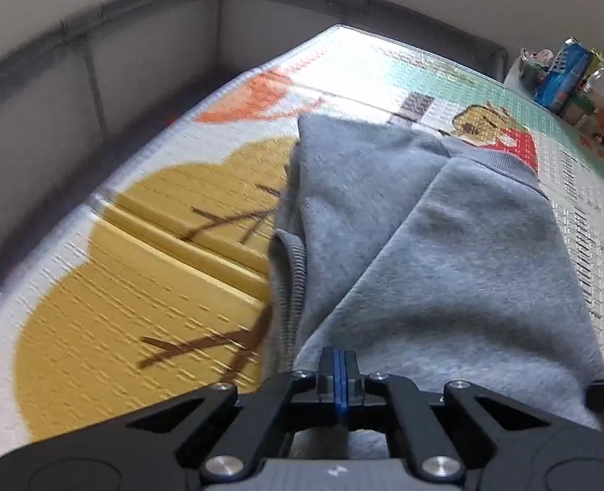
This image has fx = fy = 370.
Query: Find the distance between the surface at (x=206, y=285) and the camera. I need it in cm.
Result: 27.0 cm
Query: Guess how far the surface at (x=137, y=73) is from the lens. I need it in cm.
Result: 130.0 cm
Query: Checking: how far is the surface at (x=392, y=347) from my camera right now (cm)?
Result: 17.2 cm
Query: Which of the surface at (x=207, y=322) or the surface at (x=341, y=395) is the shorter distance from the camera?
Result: The surface at (x=341, y=395)
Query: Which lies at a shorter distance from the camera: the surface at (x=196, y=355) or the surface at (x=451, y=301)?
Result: The surface at (x=451, y=301)
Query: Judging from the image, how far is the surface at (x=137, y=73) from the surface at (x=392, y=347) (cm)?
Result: 153.4 cm
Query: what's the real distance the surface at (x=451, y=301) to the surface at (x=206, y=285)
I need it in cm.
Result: 17.1 cm
